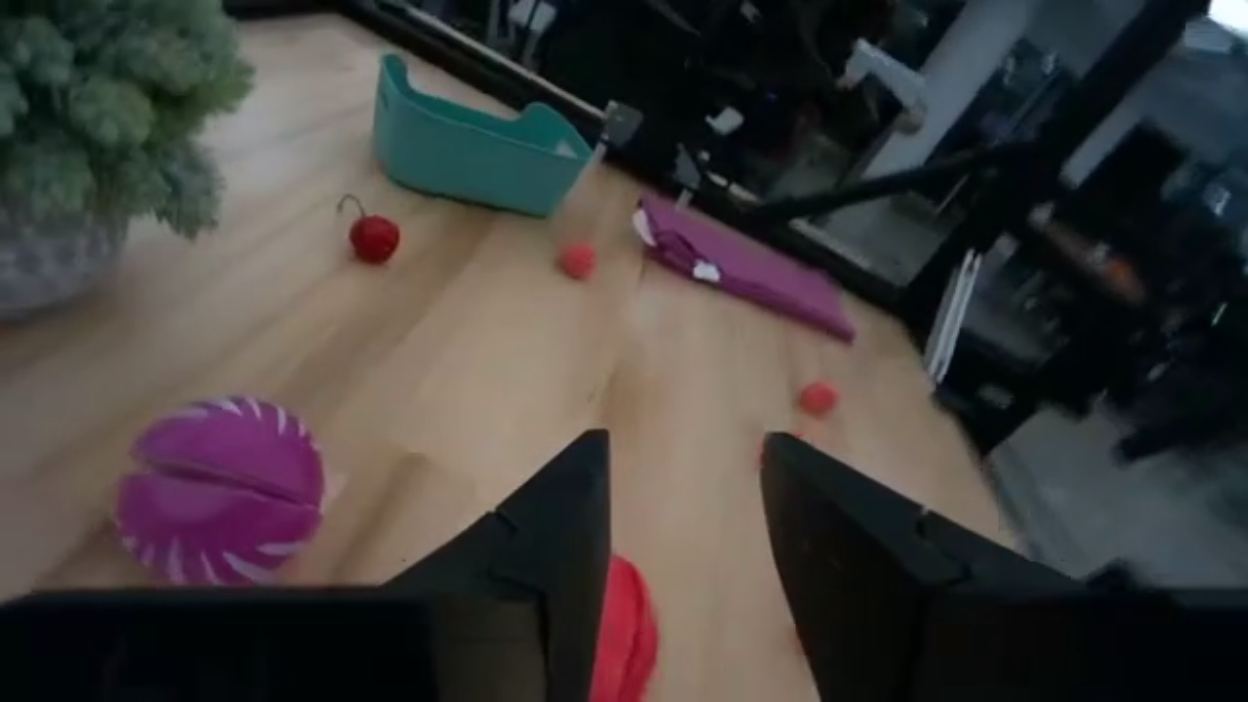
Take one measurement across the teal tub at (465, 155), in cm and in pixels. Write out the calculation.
Real span ≈ 14.3 cm
Opposite edges: (374, 111), (576, 179)
Span in pixels = √((576 − 374)² + (179 − 111)²) = 213 px
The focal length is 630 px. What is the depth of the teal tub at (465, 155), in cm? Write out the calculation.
Depth = focal length × real span ÷ span in pixels = 630 × 14.3 ÷ 213 = 42.3 cm
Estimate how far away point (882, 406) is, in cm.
53.7
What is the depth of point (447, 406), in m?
0.295
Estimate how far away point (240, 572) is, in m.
0.178
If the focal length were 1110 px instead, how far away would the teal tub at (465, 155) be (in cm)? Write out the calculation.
Depth = focal length × real span ÷ span in pixels = 1110 × 14.3 ÷ 213 = 74.5 cm
